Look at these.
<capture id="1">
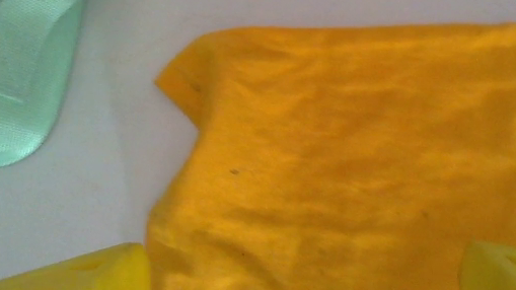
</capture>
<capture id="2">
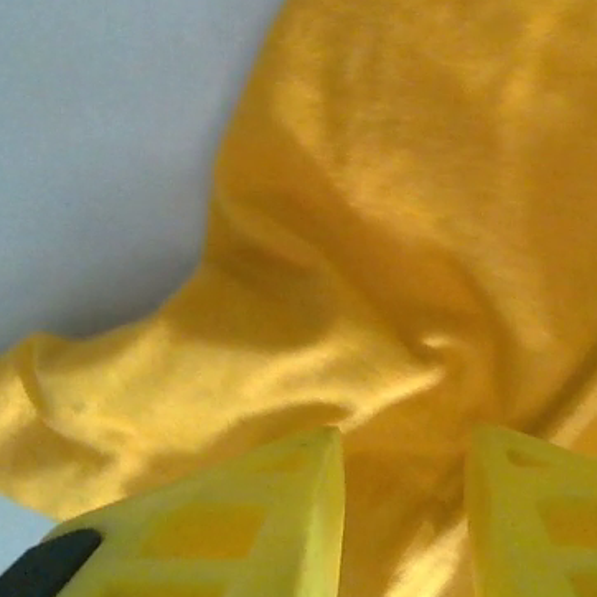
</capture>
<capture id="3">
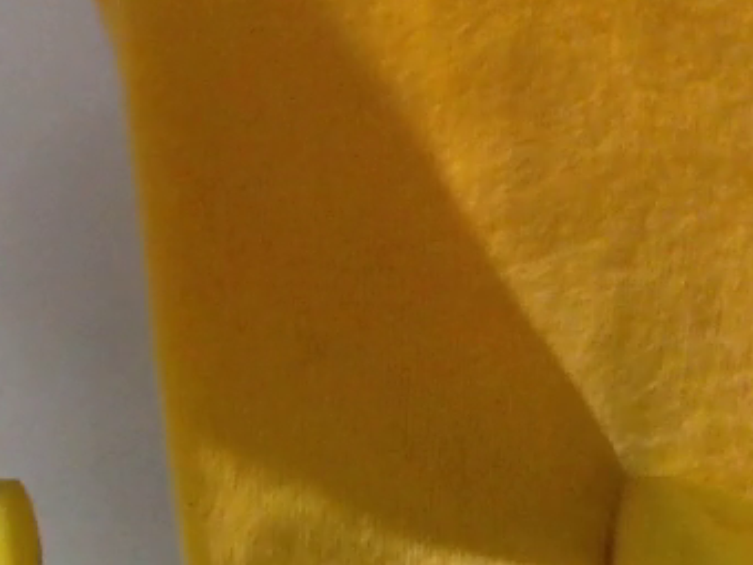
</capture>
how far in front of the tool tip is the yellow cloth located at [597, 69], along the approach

23 mm

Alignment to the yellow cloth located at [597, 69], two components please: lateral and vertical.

30 mm to the right, then 44 mm up

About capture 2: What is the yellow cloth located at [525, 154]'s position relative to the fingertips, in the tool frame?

29 mm to the right, then 19 mm up, then 76 mm forward

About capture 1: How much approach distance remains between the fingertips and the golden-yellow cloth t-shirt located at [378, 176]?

96 mm

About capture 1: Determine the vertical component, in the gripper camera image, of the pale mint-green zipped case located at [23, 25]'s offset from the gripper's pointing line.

30 mm up

